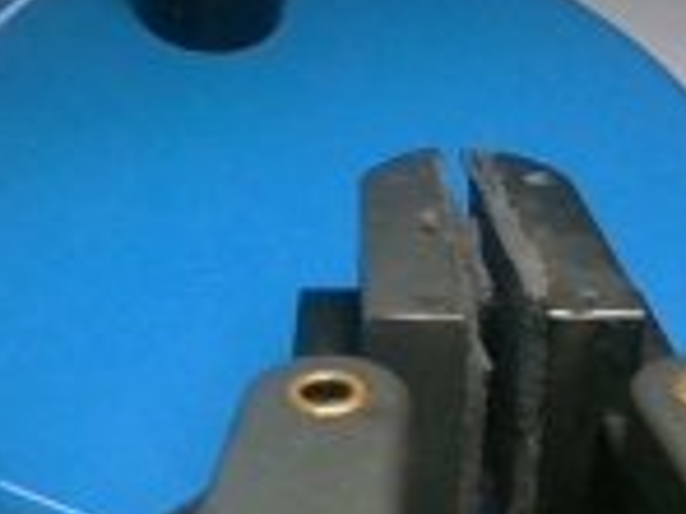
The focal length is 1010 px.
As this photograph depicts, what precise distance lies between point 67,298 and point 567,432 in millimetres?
71

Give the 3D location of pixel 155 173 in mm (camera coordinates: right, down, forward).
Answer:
(-26, -12, 140)

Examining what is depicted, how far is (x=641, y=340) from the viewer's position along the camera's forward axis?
0.253 feet

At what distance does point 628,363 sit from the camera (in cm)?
7.7

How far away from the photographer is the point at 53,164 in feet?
0.455

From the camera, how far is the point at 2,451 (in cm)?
11.4

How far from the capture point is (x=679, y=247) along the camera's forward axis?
0.145 metres

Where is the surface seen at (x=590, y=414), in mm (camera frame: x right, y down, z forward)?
(19, 12, 78)

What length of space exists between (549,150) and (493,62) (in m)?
0.020

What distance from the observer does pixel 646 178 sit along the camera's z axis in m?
0.153

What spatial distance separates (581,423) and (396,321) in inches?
0.65

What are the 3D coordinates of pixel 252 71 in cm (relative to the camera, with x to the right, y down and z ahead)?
(-1.4, -2.9, 15.6)

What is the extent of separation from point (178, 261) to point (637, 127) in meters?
0.077

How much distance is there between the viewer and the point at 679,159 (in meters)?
0.156

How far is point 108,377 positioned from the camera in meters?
0.120

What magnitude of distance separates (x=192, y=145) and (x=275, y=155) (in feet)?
0.039

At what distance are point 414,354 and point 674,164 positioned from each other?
9.3 cm

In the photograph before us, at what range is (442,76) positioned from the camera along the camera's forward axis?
0.161m
